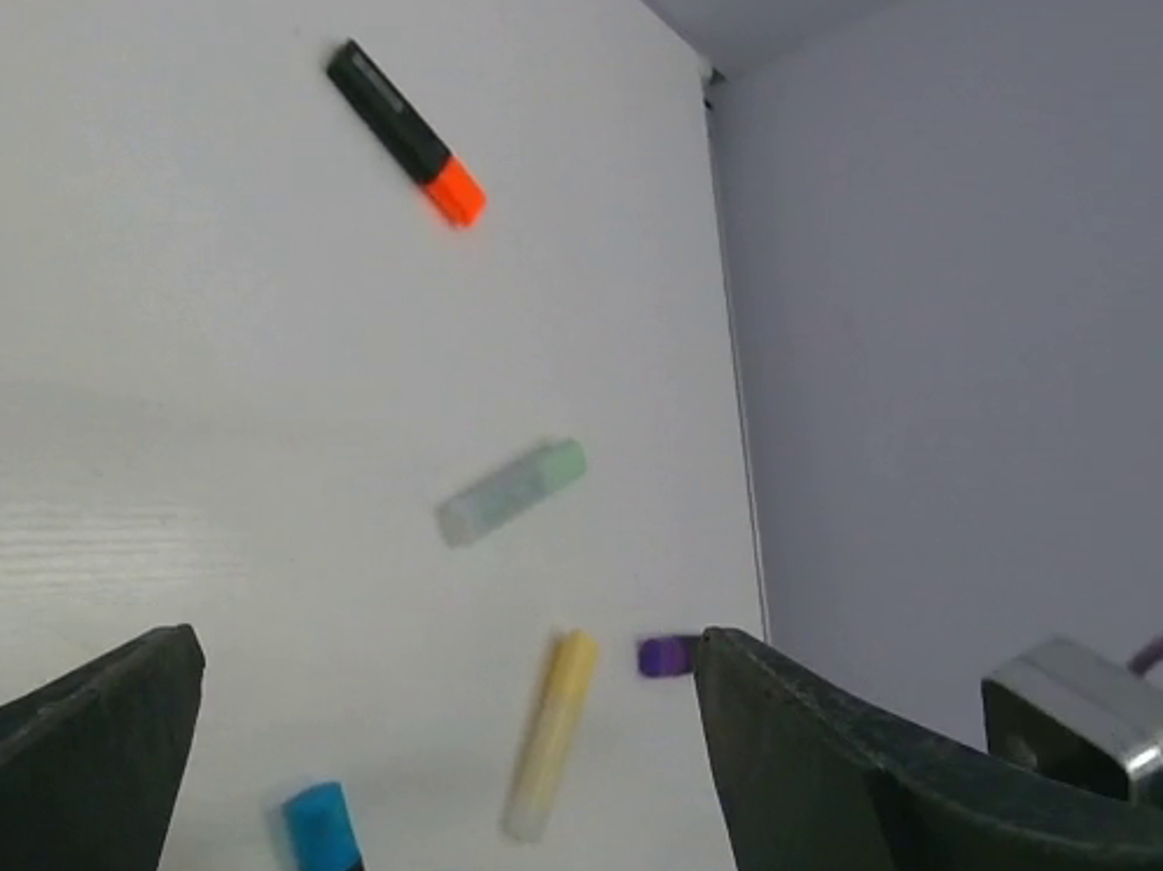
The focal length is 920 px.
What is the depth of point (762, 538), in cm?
81.6
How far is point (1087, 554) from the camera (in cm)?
65.8
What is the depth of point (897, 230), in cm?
74.6
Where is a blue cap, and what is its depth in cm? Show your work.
Position in the image: (318, 816)
Endpoints: (292, 842), (351, 826)
Span in pixels = sqrt((351 - 292)^2 + (842 - 826)^2) = 61 px
Physical span ≈ 2.4 cm
Distance from the camera = focal length * physical span / span in pixels = 920 * 2.4 / 61 = 36.2 cm
